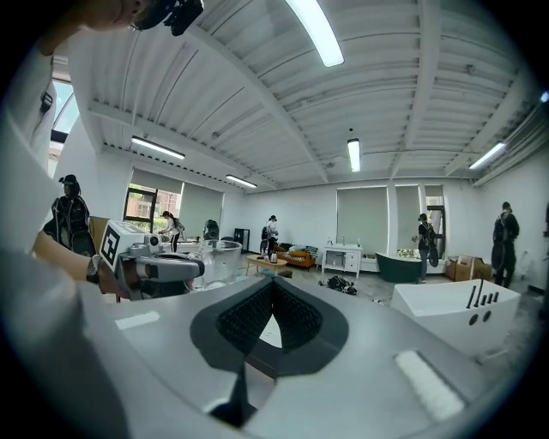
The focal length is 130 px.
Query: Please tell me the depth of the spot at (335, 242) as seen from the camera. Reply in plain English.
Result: Its depth is about 3.88 metres.
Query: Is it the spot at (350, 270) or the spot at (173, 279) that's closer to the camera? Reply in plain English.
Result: The spot at (173, 279), it seems.
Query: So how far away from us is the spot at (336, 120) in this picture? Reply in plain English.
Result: 1.71 metres or so.
